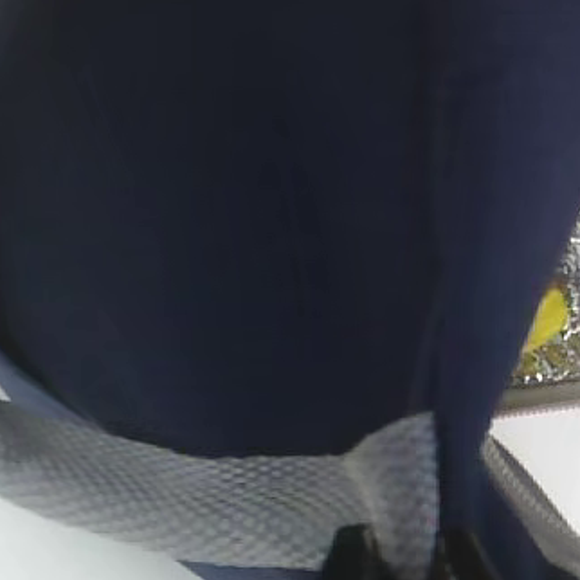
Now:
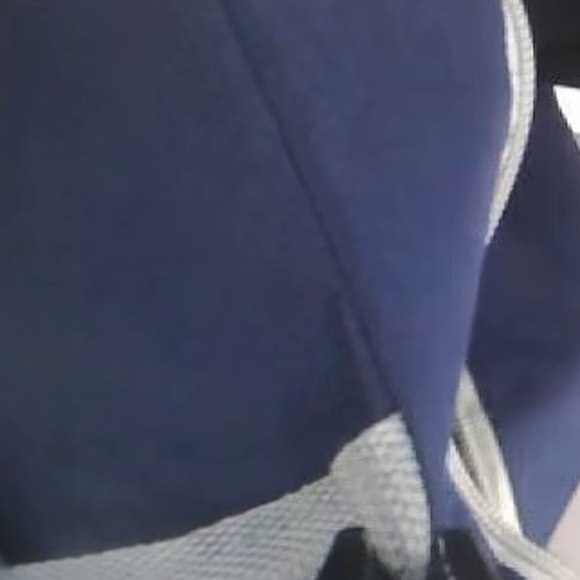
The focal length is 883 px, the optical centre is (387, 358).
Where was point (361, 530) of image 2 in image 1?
moved
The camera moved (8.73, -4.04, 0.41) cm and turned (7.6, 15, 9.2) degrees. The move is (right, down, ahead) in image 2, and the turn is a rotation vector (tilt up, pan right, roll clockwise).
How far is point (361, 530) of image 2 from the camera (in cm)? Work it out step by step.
Match in image 1: it moved, so can't triangulate
Estimated depth ≈ 11.6 cm
